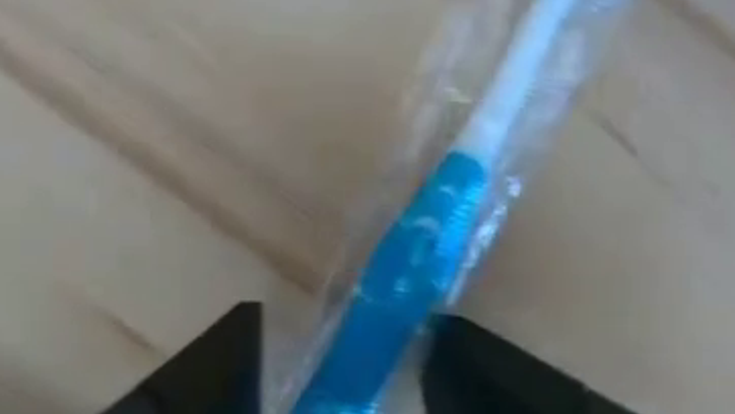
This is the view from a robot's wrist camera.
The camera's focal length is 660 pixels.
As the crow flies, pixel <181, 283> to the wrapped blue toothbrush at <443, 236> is 1.8 inches.
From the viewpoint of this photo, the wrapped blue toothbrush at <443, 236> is 3.7 inches away.
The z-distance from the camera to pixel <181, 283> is 4.4 inches.
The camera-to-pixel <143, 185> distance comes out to 4.3 inches.
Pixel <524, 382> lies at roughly 3.1 inches from the camera.
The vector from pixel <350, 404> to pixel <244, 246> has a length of 1.3 inches.
